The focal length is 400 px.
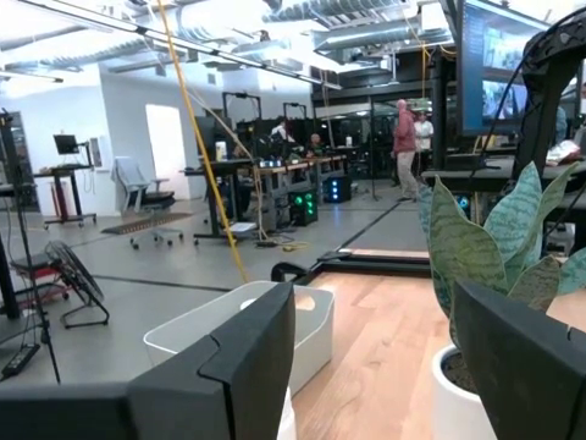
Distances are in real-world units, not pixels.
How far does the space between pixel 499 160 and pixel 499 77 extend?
0.930ft

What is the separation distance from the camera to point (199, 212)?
5626mm

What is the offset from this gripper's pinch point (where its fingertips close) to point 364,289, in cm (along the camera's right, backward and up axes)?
(11.0, -60.3, -10.6)

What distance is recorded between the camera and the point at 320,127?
5926 mm

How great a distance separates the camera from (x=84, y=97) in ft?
19.112

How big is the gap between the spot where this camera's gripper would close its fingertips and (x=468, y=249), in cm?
17.5

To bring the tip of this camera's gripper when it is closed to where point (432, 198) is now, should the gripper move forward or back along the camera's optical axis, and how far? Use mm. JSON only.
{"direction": "forward", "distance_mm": 133}

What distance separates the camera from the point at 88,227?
18.848 feet

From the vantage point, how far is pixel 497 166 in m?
1.271

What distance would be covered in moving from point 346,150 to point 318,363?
564.8cm

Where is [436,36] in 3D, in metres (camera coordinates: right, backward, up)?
(1.975, -5.253, 2.527)

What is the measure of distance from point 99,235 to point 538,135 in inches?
224.25

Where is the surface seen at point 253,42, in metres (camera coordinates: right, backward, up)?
(-0.555, -5.808, 2.567)

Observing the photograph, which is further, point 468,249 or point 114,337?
point 114,337

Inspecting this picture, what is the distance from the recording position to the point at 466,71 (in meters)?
1.165

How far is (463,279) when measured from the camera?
0.880ft

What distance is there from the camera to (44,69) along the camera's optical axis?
18.965 ft

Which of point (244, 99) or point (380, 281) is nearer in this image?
point (380, 281)

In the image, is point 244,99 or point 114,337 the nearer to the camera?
point 114,337

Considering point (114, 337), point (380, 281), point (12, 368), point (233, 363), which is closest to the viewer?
point (233, 363)

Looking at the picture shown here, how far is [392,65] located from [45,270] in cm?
498.7

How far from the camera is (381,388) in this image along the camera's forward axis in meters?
0.421

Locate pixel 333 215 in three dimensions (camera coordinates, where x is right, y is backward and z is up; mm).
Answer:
(581, -5465, 58)

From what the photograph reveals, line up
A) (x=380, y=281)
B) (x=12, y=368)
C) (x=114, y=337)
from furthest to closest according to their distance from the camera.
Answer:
(x=114, y=337) → (x=12, y=368) → (x=380, y=281)

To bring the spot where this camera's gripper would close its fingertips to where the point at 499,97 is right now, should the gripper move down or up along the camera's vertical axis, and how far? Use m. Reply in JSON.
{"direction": "up", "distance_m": 0.440}

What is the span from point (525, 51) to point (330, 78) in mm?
5769

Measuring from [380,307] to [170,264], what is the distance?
361.2 centimetres
